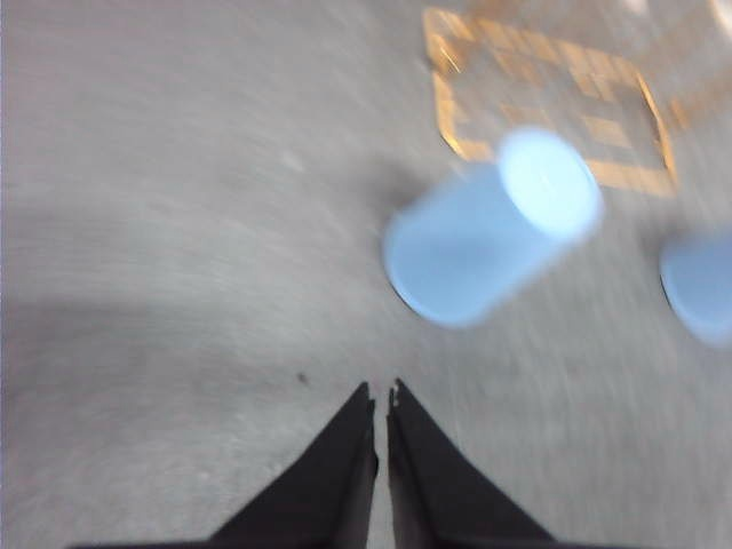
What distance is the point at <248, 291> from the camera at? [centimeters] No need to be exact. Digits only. 29
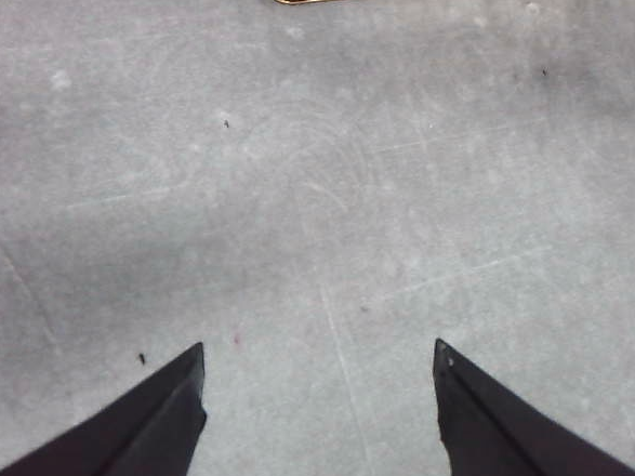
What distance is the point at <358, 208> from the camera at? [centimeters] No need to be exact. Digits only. 27
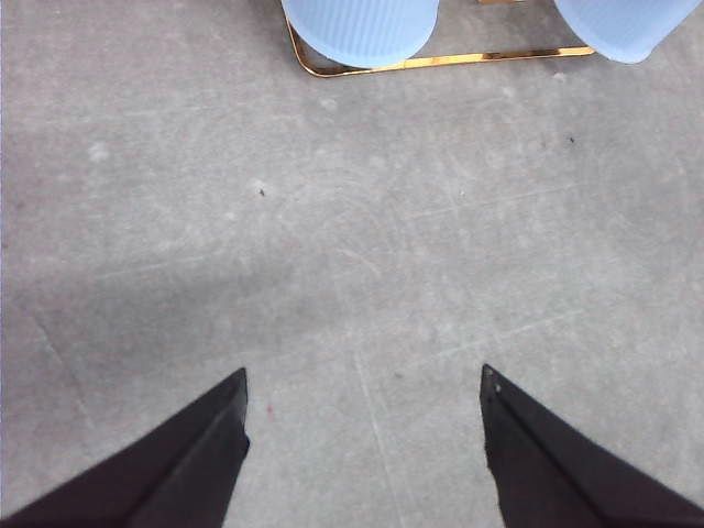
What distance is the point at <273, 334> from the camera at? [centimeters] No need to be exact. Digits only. 25
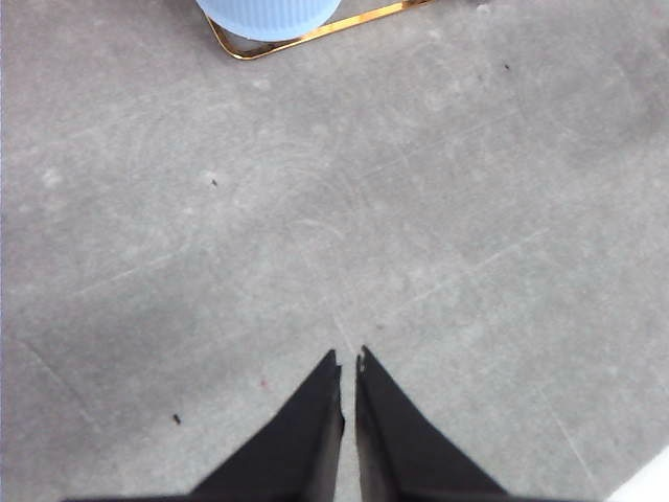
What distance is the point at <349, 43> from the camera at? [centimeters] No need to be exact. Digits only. 31
